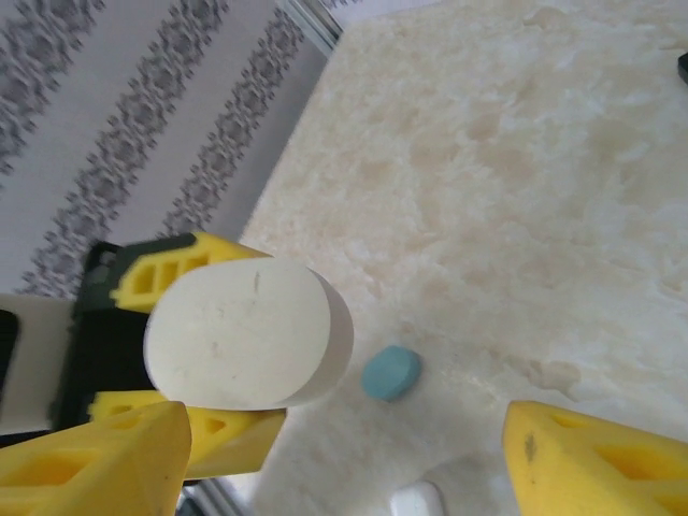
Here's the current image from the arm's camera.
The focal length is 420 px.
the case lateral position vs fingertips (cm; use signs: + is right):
-3
